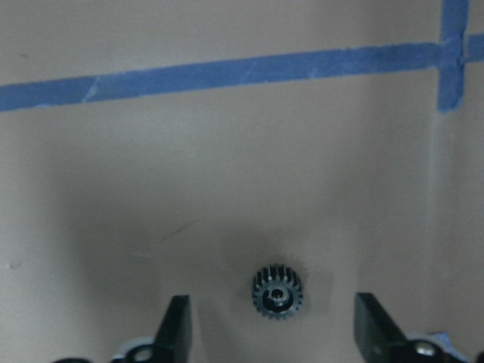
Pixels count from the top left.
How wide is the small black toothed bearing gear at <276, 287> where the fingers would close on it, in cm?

approximately 2.2 centimetres

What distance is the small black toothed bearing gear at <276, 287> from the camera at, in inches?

approximately 6.0 inches

